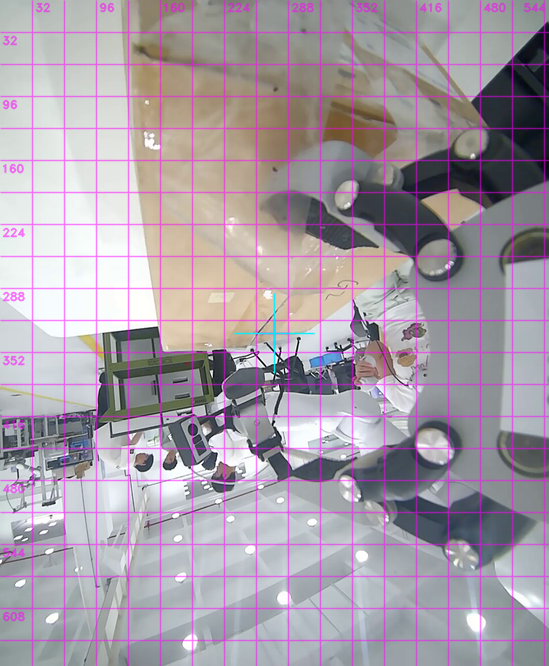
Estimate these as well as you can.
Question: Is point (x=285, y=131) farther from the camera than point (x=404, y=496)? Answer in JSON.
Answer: {"value": true}

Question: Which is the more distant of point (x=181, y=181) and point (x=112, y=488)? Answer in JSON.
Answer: {"value": "point (x=112, y=488)"}

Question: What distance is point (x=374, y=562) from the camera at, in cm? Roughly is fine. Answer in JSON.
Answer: {"value_cm": 424}

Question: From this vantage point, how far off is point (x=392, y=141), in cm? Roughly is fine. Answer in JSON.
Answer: {"value_cm": 10}

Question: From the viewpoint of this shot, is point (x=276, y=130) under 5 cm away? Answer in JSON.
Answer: {"value": false}

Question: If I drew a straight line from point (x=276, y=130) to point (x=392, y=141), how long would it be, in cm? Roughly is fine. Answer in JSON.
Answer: {"value_cm": 5}

